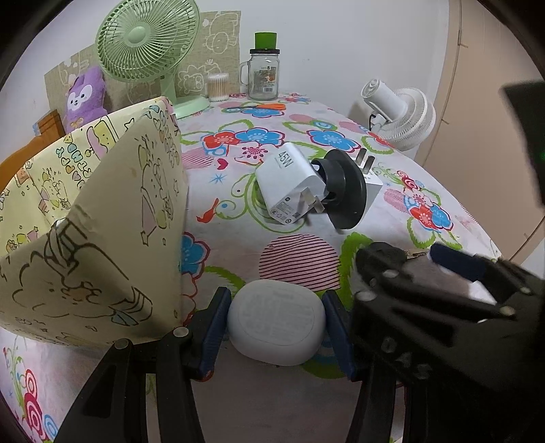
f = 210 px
nearer item, the point at [342, 166] vs the point at [325, 94]: The point at [342, 166].
estimated depth of the point at [340, 320]: 8.6 cm.
the point at [177, 353] vs the point at [264, 126] nearer camera: The point at [177, 353].
proximity winner the point at [365, 118] vs the point at [181, 314]: The point at [181, 314].
estimated 3D distance, the point at [264, 126] to the point at [325, 94]: 49.0 cm.
the point at [181, 314] / the point at [342, 166] distance: 15.2 cm.
